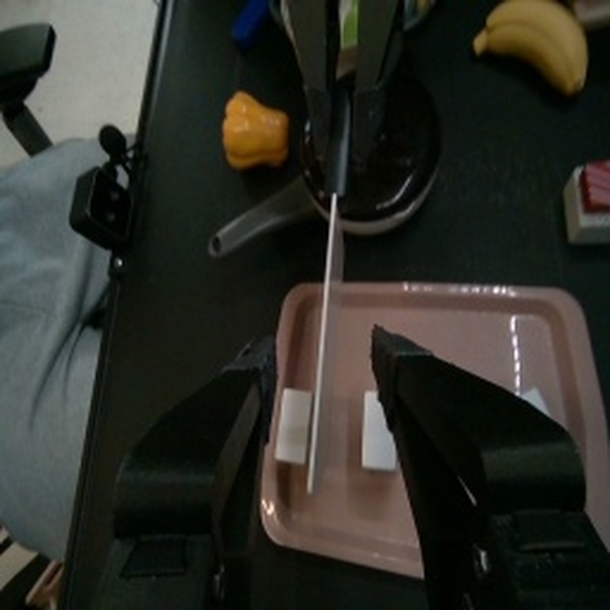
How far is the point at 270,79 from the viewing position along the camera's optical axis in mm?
419

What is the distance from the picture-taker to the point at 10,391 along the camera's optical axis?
0.436 m

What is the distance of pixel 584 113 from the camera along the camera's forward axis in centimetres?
32.4

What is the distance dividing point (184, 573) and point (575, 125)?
1.288 feet

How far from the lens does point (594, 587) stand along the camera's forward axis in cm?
6.3

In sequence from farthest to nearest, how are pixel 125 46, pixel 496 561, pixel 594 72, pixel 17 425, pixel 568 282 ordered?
pixel 125 46 → pixel 17 425 → pixel 594 72 → pixel 568 282 → pixel 496 561

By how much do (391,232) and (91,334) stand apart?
375 millimetres

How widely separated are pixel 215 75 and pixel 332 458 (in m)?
0.360

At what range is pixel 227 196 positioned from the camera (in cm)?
37.4

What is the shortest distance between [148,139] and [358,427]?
0.343 meters

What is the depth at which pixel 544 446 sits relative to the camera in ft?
0.239

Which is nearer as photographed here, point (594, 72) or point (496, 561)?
point (496, 561)

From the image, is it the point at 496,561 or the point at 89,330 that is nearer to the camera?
the point at 496,561

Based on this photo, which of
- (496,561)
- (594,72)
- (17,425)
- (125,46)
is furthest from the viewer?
(125,46)

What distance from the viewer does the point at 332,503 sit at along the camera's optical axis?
25.8 centimetres

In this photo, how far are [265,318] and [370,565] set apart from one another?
0.161 meters

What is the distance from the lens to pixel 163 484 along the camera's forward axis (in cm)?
7.3

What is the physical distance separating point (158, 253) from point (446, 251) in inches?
10.55

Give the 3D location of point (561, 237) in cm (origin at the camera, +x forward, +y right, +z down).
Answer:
(29.1, 20.0, -3.9)

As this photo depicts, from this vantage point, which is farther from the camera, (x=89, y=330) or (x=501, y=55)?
(x=89, y=330)

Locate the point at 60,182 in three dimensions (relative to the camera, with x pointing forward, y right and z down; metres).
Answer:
(0.520, -0.346, -0.128)

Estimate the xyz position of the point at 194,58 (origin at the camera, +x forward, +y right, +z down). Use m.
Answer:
(0.465, -0.141, -0.230)

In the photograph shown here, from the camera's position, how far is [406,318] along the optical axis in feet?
0.947
